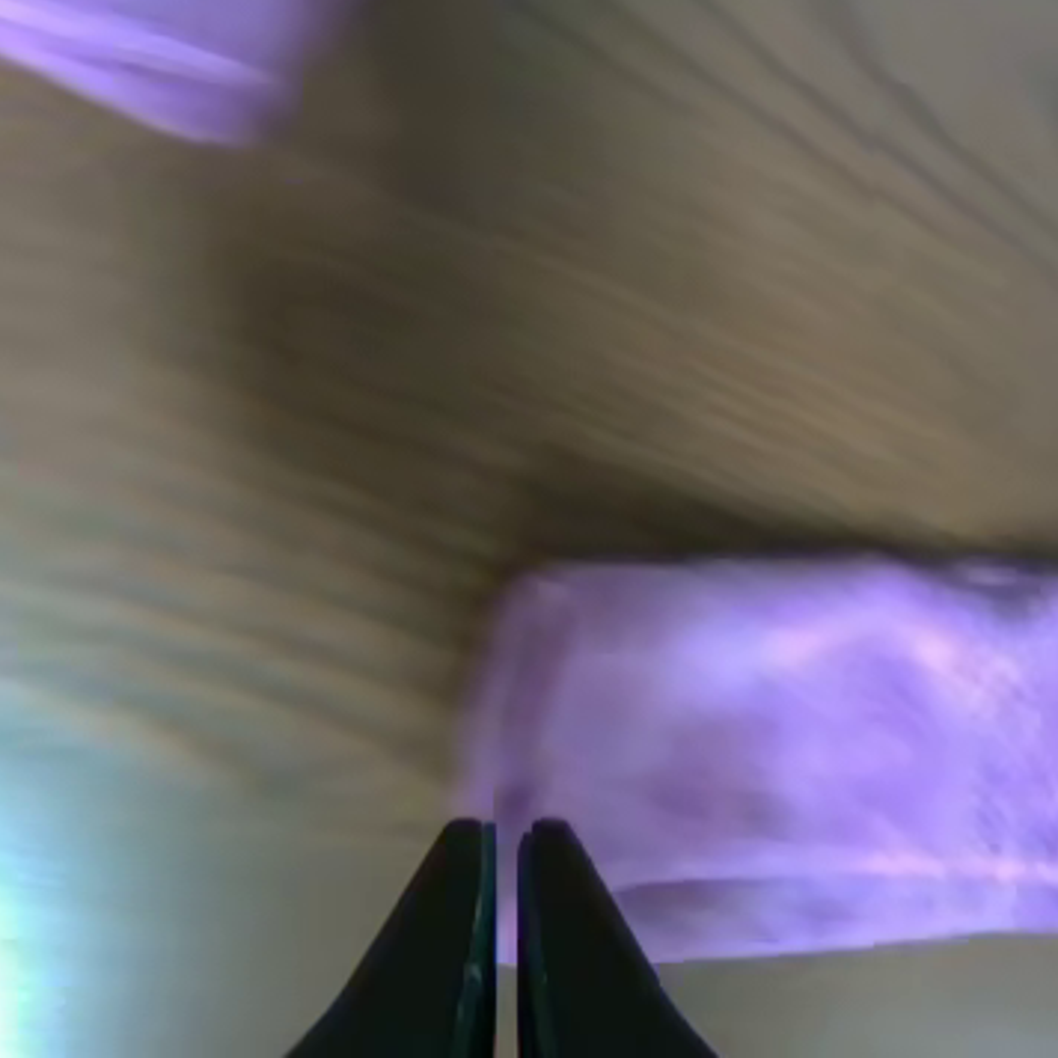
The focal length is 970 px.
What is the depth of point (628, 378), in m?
0.249
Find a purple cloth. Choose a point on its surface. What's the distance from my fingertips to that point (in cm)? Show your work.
Where the fingertips would meet: pixel (491, 866), depth: about 9.5 cm
Purple cloth: pixel (860, 750), depth: about 26.3 cm
Forward = object depth - fingertip depth = 26.3 - 9.5 = 16.8 cm
Right of the fingertips: about 9.9 cm
Down from the fingertips: about 2.8 cm
Distance = sqrt(forward^2 + right^2 + down^2) = sqrt(16.8^2 + 9.9^2 + 2.8^2) = 19.7 cm
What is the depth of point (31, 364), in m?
0.199
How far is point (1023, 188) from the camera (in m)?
0.296
